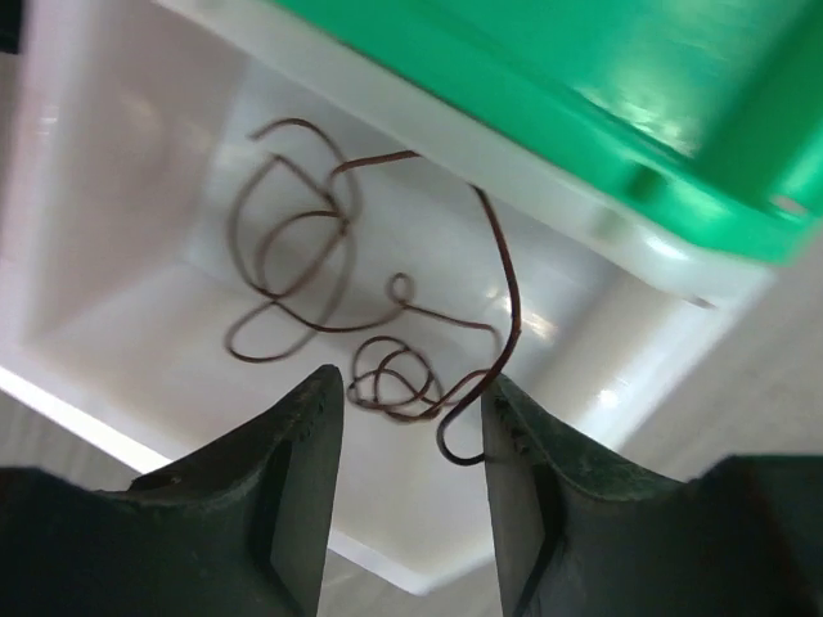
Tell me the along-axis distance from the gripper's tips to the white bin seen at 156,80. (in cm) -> about 6 centimeters
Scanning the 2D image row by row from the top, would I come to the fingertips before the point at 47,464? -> yes
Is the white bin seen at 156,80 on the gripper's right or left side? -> left
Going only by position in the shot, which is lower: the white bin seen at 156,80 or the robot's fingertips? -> the robot's fingertips
